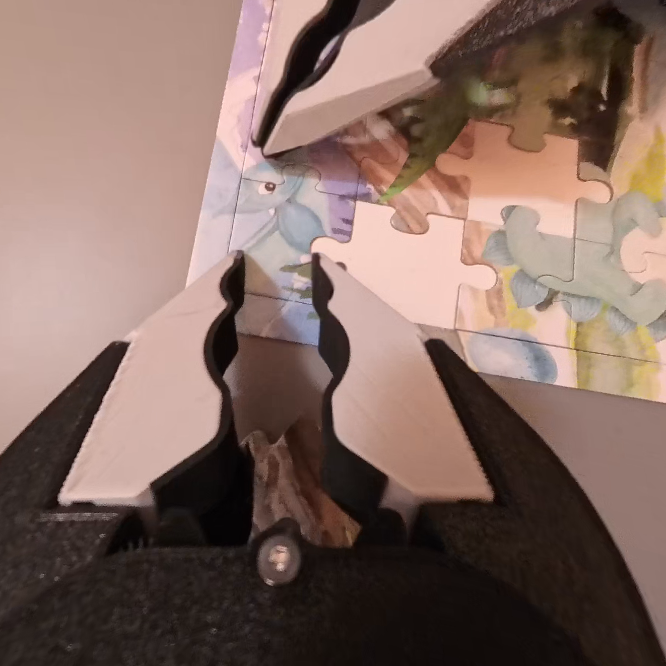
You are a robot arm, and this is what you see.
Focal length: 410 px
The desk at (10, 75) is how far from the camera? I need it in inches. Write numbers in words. five inches
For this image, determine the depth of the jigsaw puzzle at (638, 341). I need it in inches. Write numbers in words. seven inches
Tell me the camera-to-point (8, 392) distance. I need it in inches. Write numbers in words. five inches
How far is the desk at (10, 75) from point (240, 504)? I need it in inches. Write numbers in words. seven inches
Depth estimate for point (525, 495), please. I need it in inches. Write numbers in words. three inches
